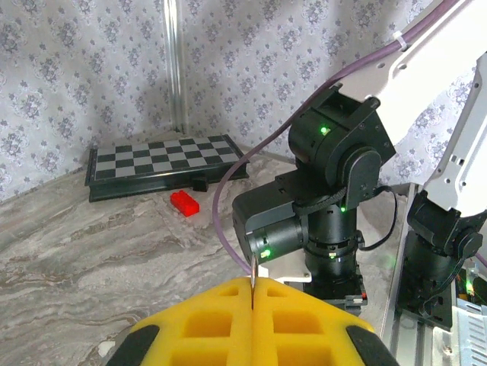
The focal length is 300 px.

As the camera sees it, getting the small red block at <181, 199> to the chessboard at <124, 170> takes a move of 5.3 inches to the left, 2.4 inches up and 1.8 inches forward.
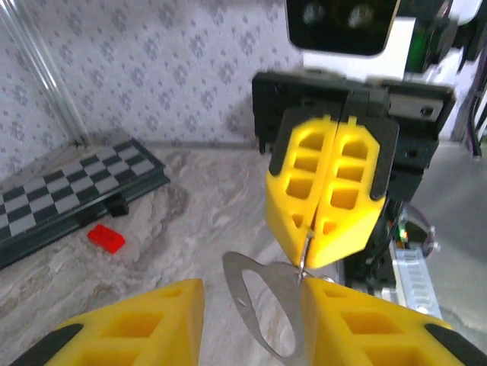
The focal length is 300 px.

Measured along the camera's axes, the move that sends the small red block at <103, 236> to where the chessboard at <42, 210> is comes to 5.4 inches to the left, 1.7 inches up and 1.6 inches forward.
